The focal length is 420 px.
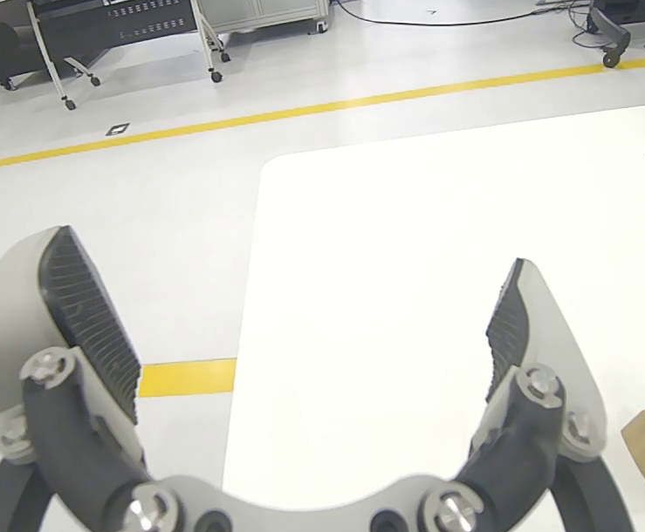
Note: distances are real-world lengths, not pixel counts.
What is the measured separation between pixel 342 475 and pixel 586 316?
216mm

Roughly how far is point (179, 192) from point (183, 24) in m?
1.535

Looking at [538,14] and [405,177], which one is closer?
[405,177]

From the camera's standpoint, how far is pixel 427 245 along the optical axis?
15.25 inches

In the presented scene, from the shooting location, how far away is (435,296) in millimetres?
351

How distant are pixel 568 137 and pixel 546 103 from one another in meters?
1.725

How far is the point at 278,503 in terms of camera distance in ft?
0.869

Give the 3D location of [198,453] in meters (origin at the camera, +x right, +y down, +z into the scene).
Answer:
(-0.322, 0.489, 1.092)

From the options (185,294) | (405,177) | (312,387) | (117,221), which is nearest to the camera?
(312,387)

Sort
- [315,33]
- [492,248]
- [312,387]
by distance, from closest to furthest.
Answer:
[312,387]
[492,248]
[315,33]

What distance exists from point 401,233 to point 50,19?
3403 mm

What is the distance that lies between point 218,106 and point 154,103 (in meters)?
0.535

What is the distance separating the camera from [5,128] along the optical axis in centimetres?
290.0

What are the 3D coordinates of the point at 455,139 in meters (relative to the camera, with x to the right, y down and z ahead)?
(0.157, -0.150, 0.489)

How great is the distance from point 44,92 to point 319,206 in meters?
3.905

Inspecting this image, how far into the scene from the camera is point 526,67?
7.030 feet

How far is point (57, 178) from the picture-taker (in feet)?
7.315

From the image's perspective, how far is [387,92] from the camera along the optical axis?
7.307ft

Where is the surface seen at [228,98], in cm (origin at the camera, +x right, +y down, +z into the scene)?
(-58.3, -103.6, 252.0)

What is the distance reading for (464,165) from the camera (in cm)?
45.7

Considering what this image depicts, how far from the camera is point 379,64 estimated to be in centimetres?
248.5

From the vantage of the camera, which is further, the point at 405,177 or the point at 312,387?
the point at 405,177

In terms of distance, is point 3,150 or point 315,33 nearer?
point 3,150
